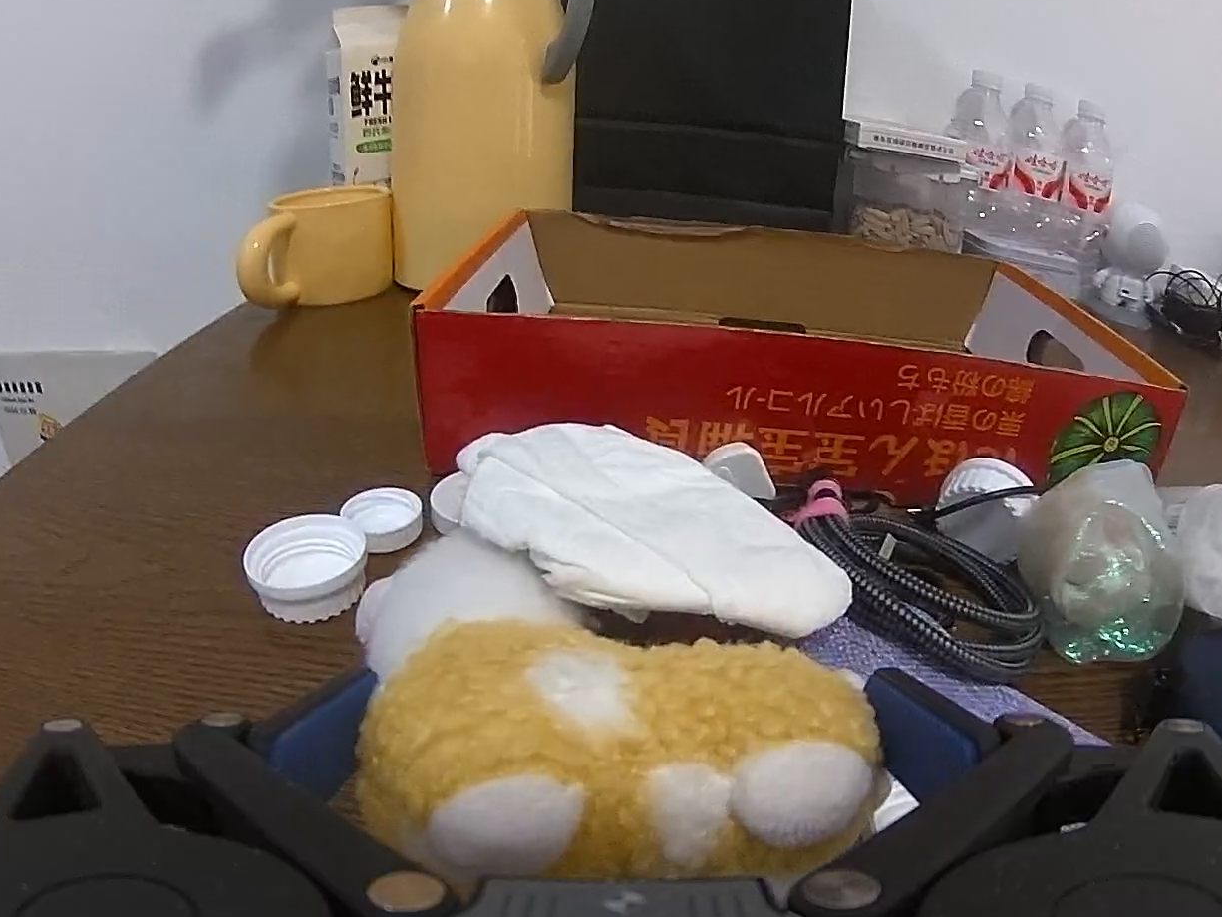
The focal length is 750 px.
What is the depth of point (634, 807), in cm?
11.1
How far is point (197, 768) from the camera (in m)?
0.077
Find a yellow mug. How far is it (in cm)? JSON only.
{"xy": [323, 246], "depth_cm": 48.4}
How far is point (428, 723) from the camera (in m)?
0.117
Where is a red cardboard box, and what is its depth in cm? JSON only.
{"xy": [860, 363], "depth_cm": 26.1}
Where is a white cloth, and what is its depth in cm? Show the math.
Pixel: (628, 524)
Edges: (458, 463), (845, 609)
Span in the image = sqrt((845 - 458)**2 + (609 - 463)**2) = 414 px
True span ~ 10.9 cm
Distance = focal length * true span / span in the image = 750 * 10.9 / 414 = 19.7 cm
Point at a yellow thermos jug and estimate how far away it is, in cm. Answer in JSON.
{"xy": [483, 61], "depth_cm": 44.1}
